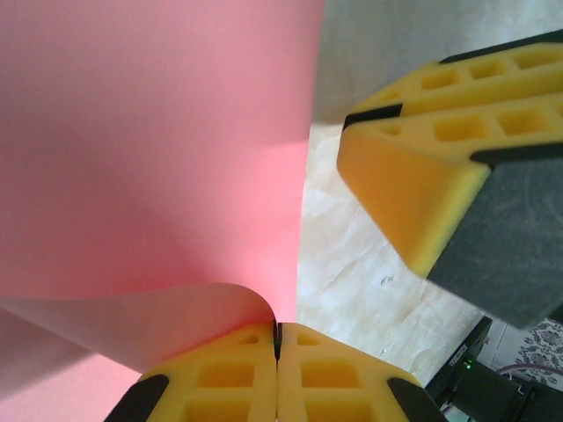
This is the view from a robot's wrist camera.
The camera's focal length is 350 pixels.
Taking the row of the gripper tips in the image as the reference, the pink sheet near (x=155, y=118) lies above it.
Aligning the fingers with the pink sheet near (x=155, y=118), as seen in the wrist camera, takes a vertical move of 0.058 m up.
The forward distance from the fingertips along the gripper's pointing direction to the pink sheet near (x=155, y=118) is 0.008 m.
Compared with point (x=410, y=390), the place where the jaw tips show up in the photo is higher.
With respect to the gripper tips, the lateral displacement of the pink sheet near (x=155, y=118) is 0.027 m to the left.
